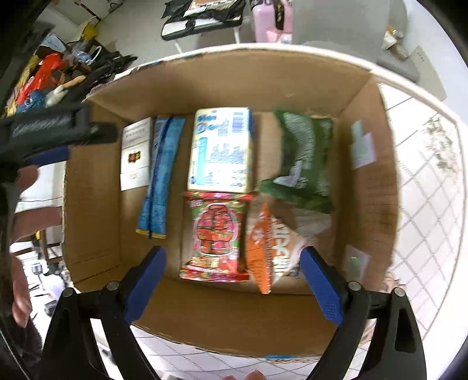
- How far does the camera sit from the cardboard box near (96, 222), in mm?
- 213 mm
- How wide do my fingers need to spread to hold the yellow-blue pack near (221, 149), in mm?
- 68 mm
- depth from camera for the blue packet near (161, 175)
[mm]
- 226 mm
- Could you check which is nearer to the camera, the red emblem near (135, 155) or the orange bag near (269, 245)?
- the orange bag
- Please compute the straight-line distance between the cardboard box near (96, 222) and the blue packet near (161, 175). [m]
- 0.128 m
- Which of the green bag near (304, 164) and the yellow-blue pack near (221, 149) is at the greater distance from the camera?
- the yellow-blue pack
